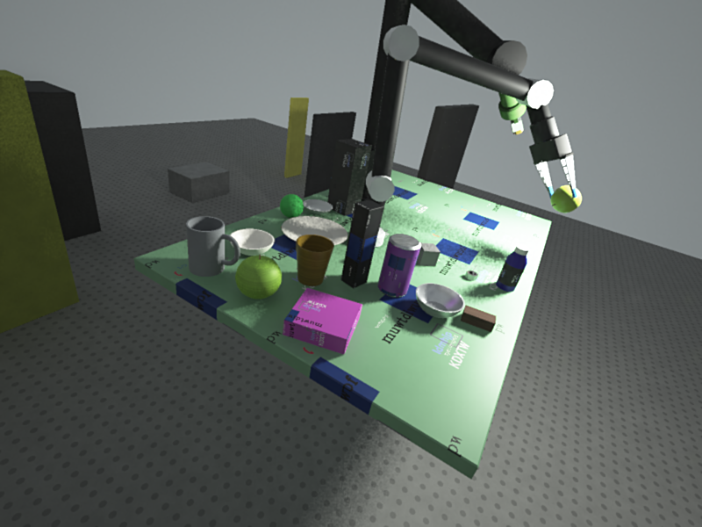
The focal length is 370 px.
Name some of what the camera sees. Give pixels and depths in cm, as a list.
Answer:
- block (478, 318): 72.3 cm
- bottle (512, 269): 84.9 cm
- can (398, 264): 72.9 cm
- bowl (439, 299): 77.9 cm

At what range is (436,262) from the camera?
91.6 cm

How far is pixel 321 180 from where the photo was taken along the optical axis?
106.82 inches

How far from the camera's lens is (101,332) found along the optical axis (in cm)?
167.1

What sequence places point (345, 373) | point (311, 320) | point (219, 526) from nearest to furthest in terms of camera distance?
point (345, 373)
point (311, 320)
point (219, 526)

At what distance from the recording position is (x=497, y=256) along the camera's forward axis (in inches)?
40.91

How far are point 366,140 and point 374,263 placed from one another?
1.438 feet

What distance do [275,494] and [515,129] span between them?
1.389 meters

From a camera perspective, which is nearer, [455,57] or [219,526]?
[455,57]

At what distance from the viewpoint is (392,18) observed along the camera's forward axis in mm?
946

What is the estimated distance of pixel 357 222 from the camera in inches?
28.14

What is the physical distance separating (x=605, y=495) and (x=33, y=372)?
2.272 m

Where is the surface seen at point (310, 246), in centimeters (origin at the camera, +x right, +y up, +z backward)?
(-8.6, 3.6, -77.4)

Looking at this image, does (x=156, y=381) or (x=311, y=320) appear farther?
(x=156, y=381)

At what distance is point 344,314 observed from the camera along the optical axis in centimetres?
64.2

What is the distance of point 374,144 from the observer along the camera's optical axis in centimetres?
110.3

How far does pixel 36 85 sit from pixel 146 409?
1.868 metres

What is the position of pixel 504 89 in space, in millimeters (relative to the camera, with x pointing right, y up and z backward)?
(361, 411, -862)
